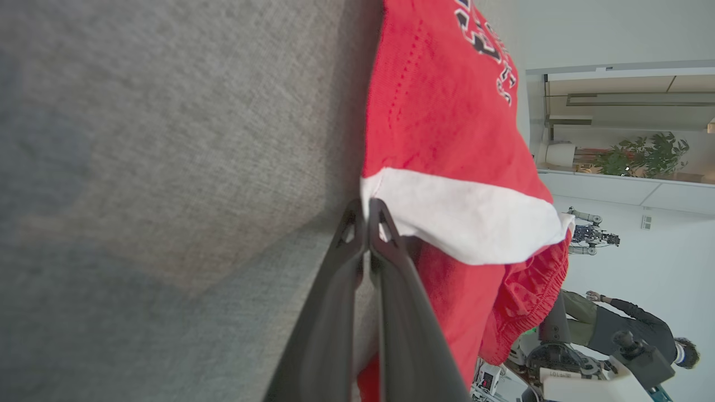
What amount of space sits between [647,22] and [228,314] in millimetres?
846

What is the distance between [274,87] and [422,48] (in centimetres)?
5.3

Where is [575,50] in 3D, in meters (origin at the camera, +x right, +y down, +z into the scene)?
(0.540, -0.353, 0.649)

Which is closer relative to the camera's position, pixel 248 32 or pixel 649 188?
pixel 248 32

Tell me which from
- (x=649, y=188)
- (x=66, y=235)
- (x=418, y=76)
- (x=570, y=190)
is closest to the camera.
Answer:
(x=66, y=235)

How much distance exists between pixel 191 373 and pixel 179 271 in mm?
37

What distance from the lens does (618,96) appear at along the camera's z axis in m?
2.592

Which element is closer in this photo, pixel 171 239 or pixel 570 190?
pixel 171 239

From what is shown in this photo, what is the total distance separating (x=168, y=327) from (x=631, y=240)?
373.8cm

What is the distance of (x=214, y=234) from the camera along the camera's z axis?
0.223ft

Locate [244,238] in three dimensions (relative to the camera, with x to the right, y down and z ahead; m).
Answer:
(-0.031, 0.013, 0.074)

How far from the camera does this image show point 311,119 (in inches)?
3.12

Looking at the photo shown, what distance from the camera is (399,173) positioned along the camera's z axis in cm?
10.5

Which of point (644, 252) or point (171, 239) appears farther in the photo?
point (644, 252)

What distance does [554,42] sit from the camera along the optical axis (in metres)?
0.642

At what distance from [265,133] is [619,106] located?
3.861 metres

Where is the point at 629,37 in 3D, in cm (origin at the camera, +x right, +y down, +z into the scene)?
(59.2, -33.7, 55.3)

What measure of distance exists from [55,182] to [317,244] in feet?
0.219

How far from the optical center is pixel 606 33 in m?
0.563

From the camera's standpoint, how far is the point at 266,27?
0.207 ft

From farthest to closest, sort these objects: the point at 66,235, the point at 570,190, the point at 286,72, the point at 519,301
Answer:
the point at 570,190
the point at 519,301
the point at 286,72
the point at 66,235

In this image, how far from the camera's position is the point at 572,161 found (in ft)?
11.171

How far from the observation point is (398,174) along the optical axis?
105 mm
